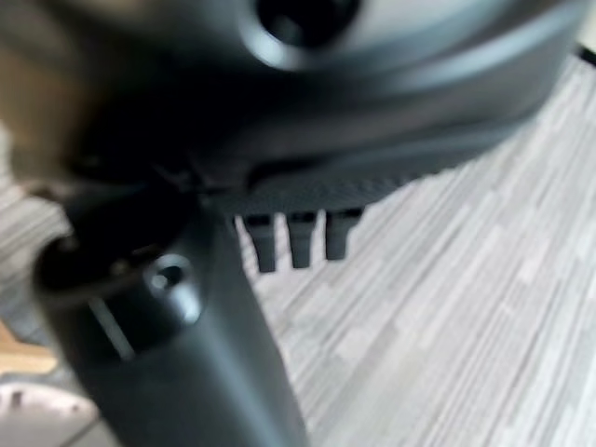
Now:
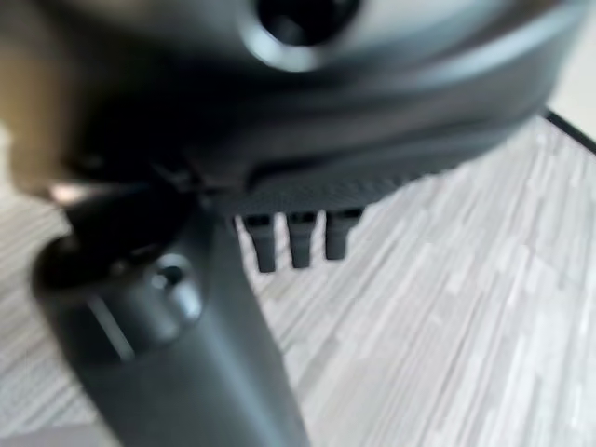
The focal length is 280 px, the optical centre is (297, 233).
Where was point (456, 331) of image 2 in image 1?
[530, 323]
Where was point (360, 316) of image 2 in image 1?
[422, 303]
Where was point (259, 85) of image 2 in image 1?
on the gripper
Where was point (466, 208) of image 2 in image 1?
[539, 188]
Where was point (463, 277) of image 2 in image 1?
[537, 265]
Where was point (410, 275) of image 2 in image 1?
[476, 261]
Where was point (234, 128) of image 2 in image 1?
on the gripper
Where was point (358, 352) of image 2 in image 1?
[420, 340]
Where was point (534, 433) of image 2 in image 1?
out of view
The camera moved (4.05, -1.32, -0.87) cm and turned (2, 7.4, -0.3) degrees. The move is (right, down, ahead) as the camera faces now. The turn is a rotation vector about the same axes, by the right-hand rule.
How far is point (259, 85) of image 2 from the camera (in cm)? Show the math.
Same point in image 1: it moves with the camera, so can't triangulate
Depth by eye ≈ 4.5 cm
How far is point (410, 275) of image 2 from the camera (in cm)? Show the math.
Same point in image 1: (476, 261)
Lens distortion: small
With the camera's turn undone = (476, 261) rotated by (-2, -7.4, 0.3) degrees = (429, 269)
Disparity in x = 429 − 410 = 19 px
Pixels from centre = 429 − 297 = 132 px
Depth = (focal length × move right − pixels from centre × move ahead) ÷ disparity = (280 × 4.05 − 132 × (-0.87)) ÷ 19 = (1134 − (-114.84)) ÷ 19 = 1248.84 ÷ 19 = 65.7 cm
